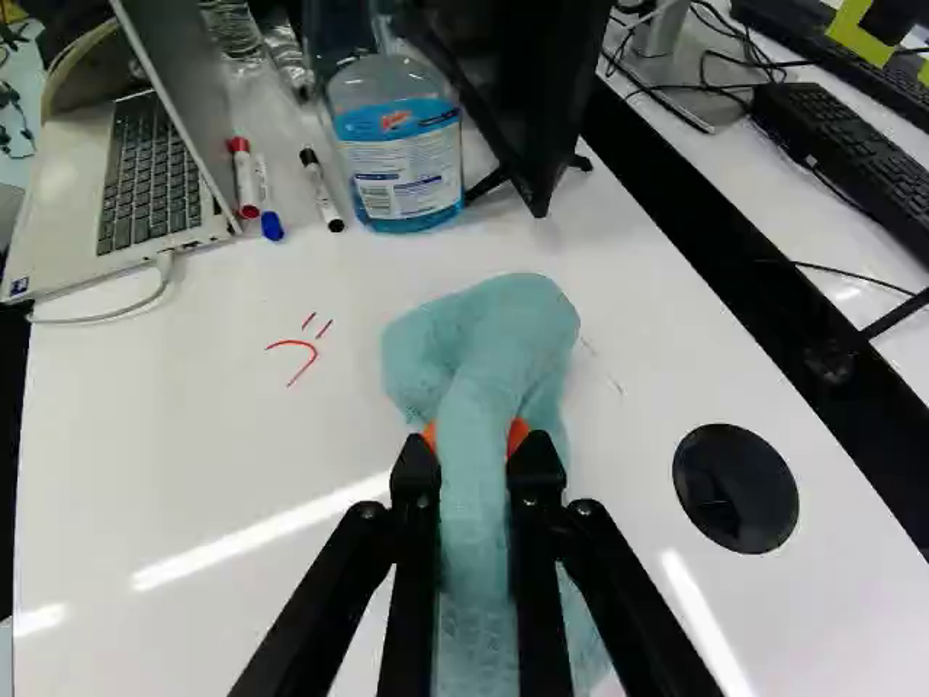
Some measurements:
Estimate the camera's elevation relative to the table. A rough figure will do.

roughly 27 cm

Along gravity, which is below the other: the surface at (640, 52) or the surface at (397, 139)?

the surface at (640, 52)

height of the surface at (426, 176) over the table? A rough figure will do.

roughly 6 cm

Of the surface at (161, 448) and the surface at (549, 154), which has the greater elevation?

the surface at (549, 154)

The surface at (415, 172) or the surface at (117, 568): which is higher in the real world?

the surface at (415, 172)

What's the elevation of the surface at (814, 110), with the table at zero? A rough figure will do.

roughly 3 cm

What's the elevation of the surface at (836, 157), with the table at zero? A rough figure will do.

roughly 3 cm

